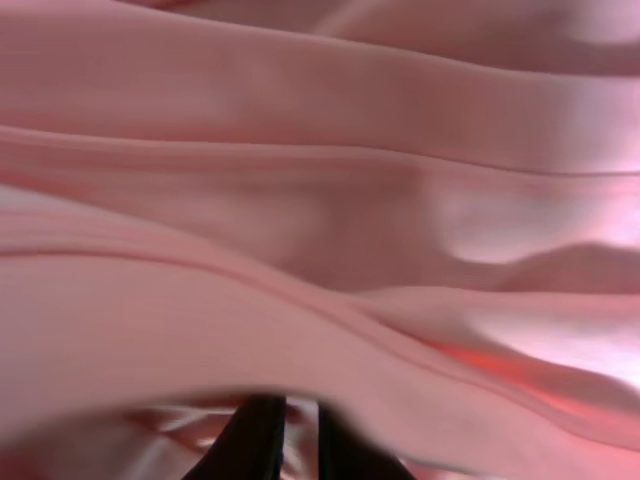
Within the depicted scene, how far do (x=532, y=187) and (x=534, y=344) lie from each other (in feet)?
0.118

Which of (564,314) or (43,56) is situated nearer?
(43,56)

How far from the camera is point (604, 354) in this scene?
101 mm

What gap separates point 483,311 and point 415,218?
0.027 m

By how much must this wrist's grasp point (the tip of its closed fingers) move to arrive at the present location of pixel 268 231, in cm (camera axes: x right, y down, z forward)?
(-0.4, -3.6, -1.0)

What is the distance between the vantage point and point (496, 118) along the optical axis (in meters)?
0.084

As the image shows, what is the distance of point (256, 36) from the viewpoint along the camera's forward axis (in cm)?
7.3

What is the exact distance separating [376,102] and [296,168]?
0.062 feet

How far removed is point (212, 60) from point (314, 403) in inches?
2.84

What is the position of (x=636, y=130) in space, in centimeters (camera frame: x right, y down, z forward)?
(6.0, -2.1, 8.4)

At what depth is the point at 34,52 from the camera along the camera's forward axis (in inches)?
2.74

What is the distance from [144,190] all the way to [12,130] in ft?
0.082

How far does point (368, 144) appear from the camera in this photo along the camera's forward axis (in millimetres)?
82

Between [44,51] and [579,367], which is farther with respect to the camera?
[579,367]

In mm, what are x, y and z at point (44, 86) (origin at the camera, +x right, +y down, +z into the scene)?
(-48, -27, 72)

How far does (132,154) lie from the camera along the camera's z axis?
77 millimetres

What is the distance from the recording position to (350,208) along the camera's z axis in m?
0.085

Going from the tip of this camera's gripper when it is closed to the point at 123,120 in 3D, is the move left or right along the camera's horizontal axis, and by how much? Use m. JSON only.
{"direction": "left", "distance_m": 0.030}

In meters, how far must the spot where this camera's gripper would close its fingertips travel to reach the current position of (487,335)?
0.045

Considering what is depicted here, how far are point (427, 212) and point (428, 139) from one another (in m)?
0.014

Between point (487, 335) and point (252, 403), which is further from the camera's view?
point (487, 335)

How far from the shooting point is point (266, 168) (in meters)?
0.081

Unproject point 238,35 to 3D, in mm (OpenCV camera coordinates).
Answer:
(-14, -35, 72)

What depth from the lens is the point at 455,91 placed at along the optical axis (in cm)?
8.1
